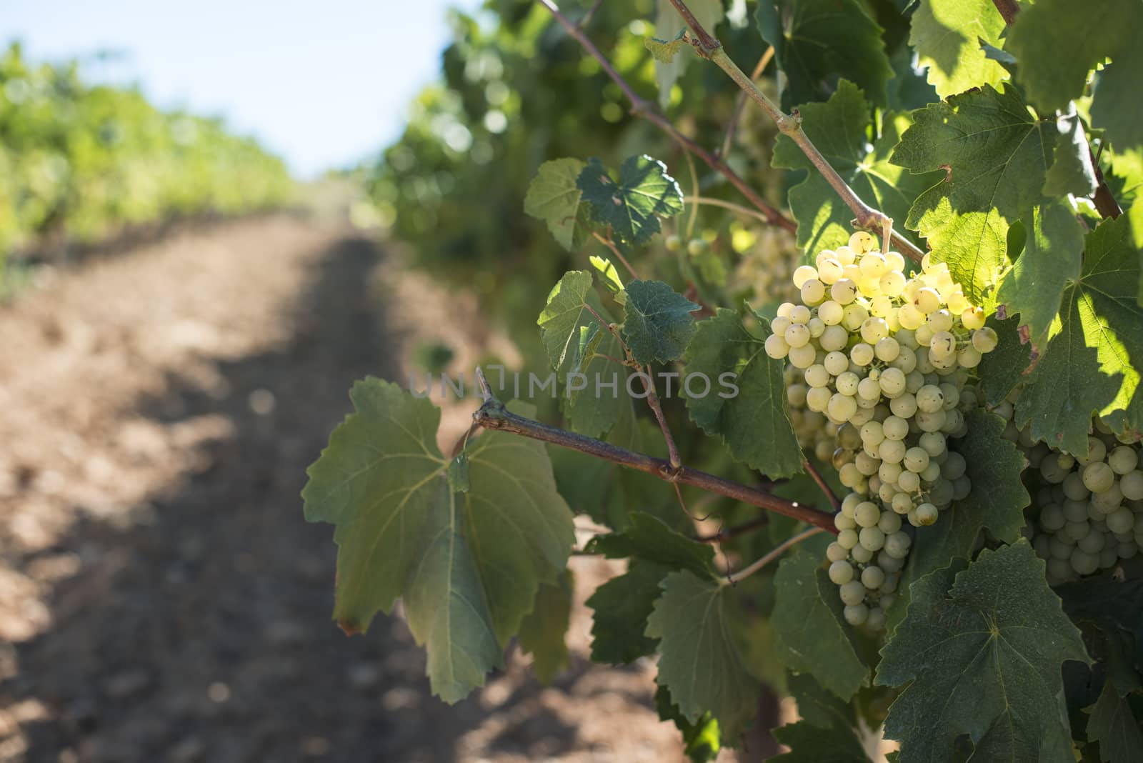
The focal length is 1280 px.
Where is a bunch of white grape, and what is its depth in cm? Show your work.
Position in the image: (883, 400)
Edges: (869, 236), (883, 623)
Span in pixels = √((883 − 869)² + (623 − 236)²) = 387 px
Real span ≈ 17.5 cm
Depth = focal length × real span ÷ span in pixels = 1280 × 17.5 ÷ 387 = 57.9 cm
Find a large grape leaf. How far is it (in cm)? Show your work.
Position in the image: (437, 532)
Edges: (350, 393), (510, 635)
Span in pixels = √((510 − 350)² + (635 − 393)²) = 290 px
Real span ≈ 15.5 cm
Depth = focal length × real span ÷ span in pixels = 1280 × 15.5 ÷ 290 = 68.4 cm
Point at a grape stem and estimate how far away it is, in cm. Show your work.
Position in the image: (640, 461)
Edges: (479, 409), (836, 529)
Span in pixels = √((836 − 479)² + (529 − 409)²) = 377 px
Real span ≈ 18.1 cm
Depth = focal length × real span ÷ span in pixels = 1280 × 18.1 ÷ 377 = 61.5 cm
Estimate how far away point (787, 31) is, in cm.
74.4
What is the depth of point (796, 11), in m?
0.740
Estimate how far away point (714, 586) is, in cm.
70.1
